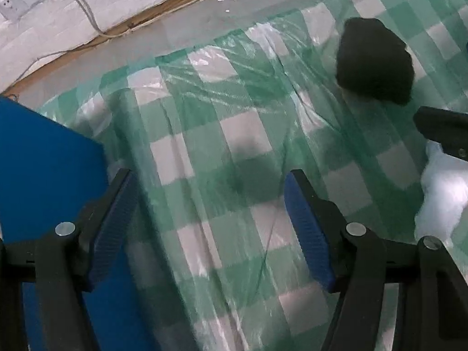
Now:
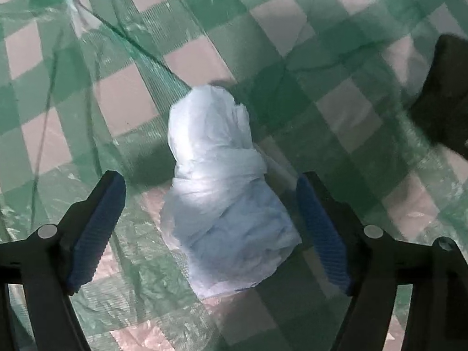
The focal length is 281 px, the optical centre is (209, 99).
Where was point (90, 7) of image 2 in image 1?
[312, 106]
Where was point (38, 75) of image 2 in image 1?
[267, 163]
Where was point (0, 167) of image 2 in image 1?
[222, 244]
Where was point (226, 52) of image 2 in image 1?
[415, 155]
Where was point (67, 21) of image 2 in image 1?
[293, 116]
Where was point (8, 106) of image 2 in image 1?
[231, 188]
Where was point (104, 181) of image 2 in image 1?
on the gripper
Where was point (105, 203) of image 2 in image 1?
on the gripper
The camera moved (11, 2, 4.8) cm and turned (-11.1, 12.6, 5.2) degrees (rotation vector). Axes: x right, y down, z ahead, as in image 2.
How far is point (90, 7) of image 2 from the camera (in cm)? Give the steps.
In image 1: (312, 106)
Lens distortion: too large to triangulate
Depth by eye ≈ 16.6 cm
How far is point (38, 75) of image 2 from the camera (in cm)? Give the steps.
In image 1: (267, 163)
Lens distortion: too large to triangulate
Depth by eye ≈ 15.7 cm
